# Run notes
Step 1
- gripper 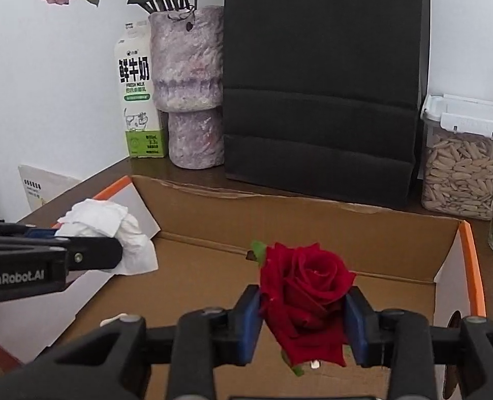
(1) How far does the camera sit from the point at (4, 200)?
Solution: Depth: 138.0 centimeters.
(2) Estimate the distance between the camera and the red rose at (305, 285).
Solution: Roughly 12.3 centimeters.
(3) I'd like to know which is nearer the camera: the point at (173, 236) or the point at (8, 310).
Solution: It looks like the point at (8, 310) is nearer.
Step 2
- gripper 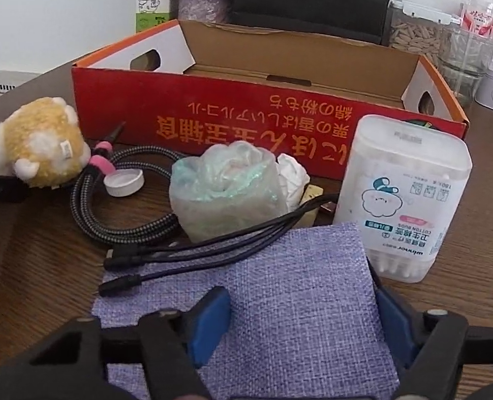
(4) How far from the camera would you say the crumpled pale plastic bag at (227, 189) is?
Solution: Its depth is about 19.3 centimeters.
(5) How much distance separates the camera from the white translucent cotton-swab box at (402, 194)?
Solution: Somewhere near 17.9 centimeters.
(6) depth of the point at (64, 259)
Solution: Close to 21.3 centimeters.
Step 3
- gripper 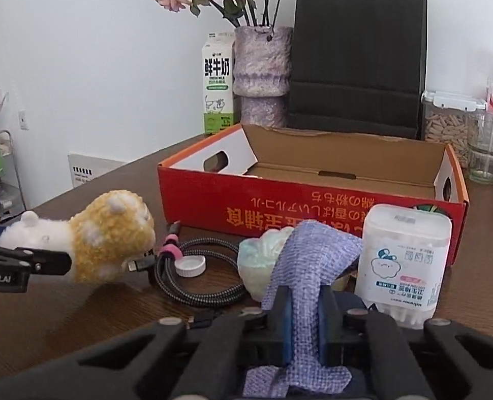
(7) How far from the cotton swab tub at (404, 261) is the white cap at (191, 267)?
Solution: About 18.9 centimeters, straight-line.
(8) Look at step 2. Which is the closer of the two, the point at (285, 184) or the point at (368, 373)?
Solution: That's the point at (368, 373).
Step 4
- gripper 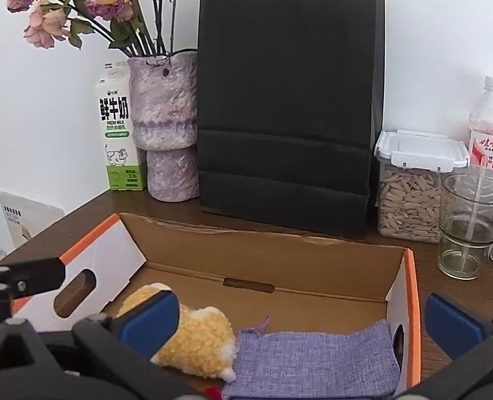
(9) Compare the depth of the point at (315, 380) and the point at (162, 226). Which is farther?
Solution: Looks like the point at (162, 226).
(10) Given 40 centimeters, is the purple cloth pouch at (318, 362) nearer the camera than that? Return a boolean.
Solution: True
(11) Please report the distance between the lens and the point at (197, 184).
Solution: I'd say 63.0 centimeters.
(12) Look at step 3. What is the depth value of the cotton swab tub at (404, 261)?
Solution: 24.3 centimeters or so.
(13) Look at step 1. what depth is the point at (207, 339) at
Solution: Close to 8.1 centimeters.
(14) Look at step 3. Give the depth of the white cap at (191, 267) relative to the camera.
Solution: The camera is 34.1 centimeters from the white cap at (191, 267).
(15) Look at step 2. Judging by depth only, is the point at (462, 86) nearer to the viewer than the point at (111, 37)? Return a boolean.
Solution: True
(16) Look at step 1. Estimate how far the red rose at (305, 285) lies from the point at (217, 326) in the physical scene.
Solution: Looks like 3.8 centimeters.
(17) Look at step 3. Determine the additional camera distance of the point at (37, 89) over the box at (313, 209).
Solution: 102.1 centimeters more distance.
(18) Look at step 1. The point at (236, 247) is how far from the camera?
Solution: The point at (236, 247) sits about 37.2 centimeters away.
